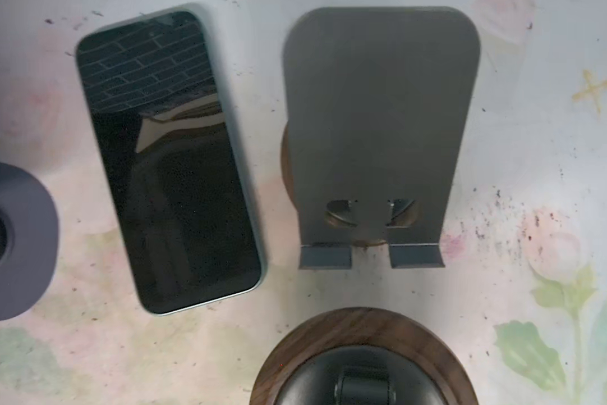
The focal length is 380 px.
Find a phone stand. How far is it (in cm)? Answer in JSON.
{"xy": [380, 68], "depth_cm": 13.2}
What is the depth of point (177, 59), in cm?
20.7
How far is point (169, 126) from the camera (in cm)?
20.8
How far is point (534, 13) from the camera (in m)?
0.228
